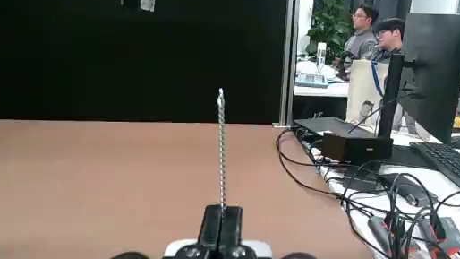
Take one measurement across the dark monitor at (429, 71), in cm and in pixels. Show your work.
Physical size ~ 31.0 cm
Endpoints: (419, 124), (441, 14)
Apparent size = sqrt((441 - 419)**2 + (124 - 14)**2) = 112 px
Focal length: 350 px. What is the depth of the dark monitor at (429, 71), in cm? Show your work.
Depth = focal length * physical size / apparent size = 350 * 31.0 / 112 = 96.9 cm
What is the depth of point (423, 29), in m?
1.039
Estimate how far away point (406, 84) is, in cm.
111.5
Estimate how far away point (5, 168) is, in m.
0.887
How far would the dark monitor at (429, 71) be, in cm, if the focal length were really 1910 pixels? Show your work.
Depth = focal length * physical size / apparent size = 1910 * 31.0 / 112 = 528.7 cm
